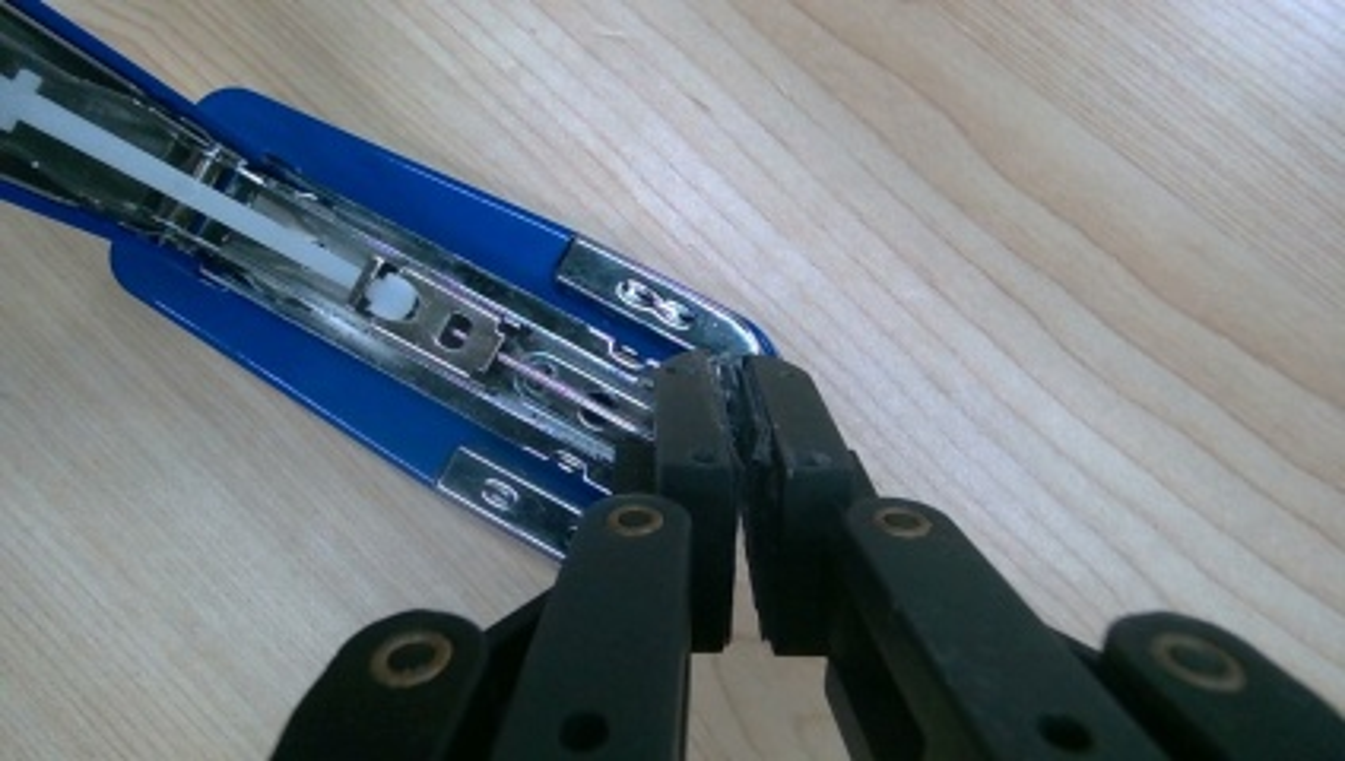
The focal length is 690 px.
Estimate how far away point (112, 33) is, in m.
0.154
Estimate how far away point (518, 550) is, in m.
0.135
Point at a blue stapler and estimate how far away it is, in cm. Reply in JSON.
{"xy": [461, 328], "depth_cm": 13.0}
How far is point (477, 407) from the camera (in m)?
0.125
